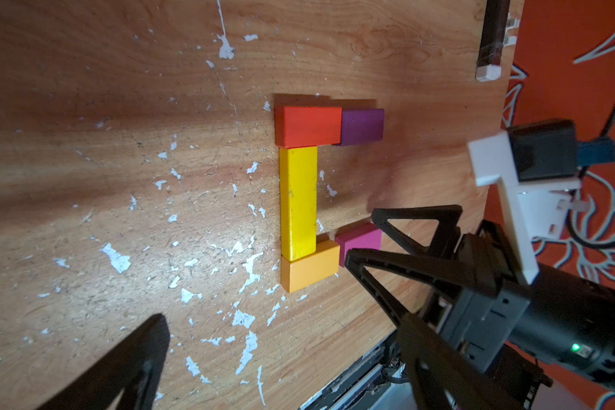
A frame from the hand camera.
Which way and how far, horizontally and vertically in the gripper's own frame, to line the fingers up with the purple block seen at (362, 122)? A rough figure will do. Right 7 centimetres, up 4 centimetres
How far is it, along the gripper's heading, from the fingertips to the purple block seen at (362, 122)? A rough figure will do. About 16 centimetres
